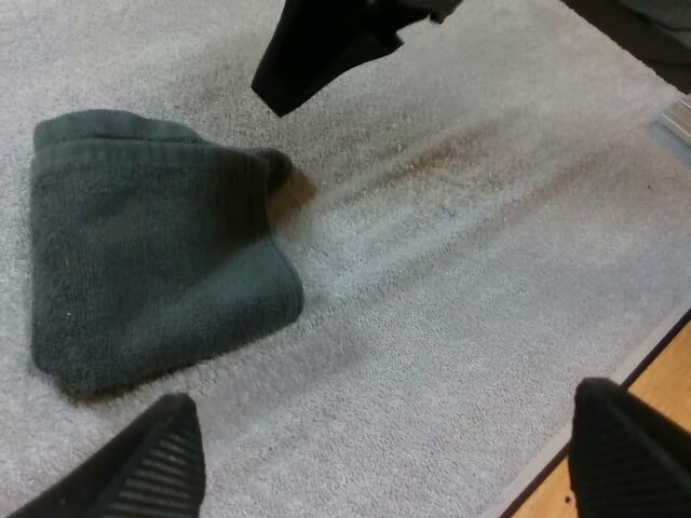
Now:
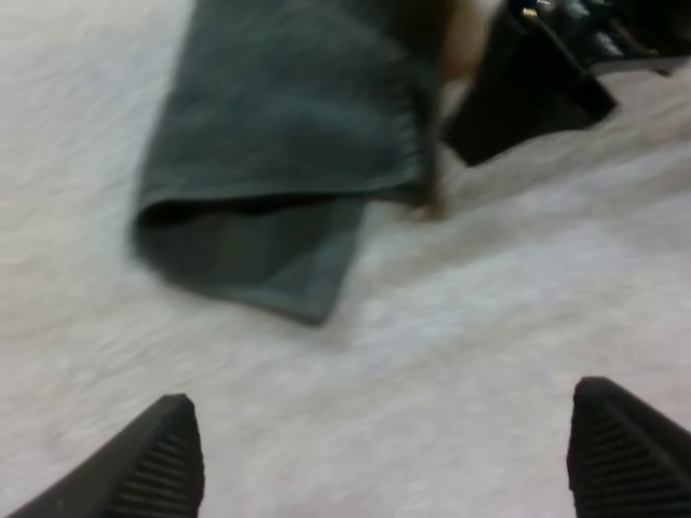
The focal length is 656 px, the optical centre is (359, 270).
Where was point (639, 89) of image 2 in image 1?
[324, 220]
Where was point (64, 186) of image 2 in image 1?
out of view
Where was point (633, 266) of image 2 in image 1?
[345, 377]
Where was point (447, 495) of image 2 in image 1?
out of view
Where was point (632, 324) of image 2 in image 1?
[352, 431]
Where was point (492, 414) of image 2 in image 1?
out of view
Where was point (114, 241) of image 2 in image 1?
out of view
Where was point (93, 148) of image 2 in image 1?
out of view
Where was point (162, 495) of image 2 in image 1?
on the gripper
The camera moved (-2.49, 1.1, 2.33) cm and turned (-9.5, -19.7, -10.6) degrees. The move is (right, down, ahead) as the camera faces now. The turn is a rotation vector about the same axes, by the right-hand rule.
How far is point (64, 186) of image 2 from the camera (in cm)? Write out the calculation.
In image 1: out of view, so can't triangulate
Depth ≈ 33.7 cm
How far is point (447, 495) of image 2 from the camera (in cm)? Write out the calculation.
In image 1: out of view, so can't triangulate
Depth ≈ 27.9 cm
